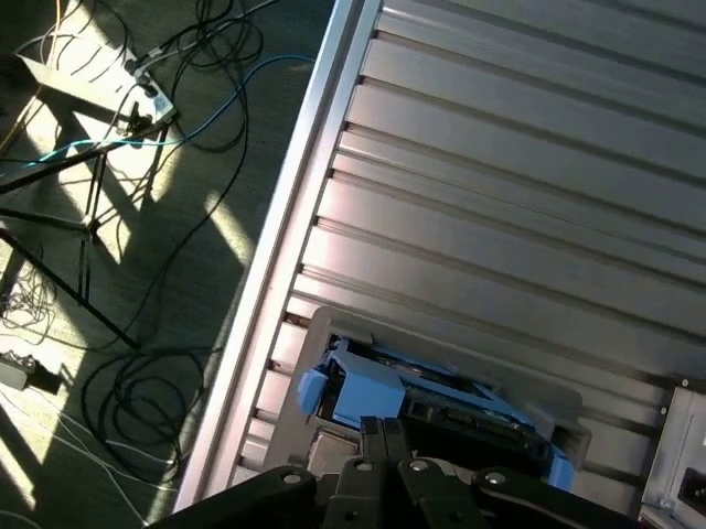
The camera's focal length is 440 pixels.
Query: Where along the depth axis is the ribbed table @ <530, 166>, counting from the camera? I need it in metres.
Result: About 0.346 metres.
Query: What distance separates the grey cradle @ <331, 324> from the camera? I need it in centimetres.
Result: 33.1 centimetres or so.
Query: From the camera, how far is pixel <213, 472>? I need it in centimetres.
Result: The camera is 34.5 centimetres from pixel <213, 472>.
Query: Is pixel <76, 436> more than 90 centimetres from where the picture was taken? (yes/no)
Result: yes
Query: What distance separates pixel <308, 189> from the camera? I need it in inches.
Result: Close to 13.7 inches.
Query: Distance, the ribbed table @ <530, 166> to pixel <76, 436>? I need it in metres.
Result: About 1.358 metres apart.
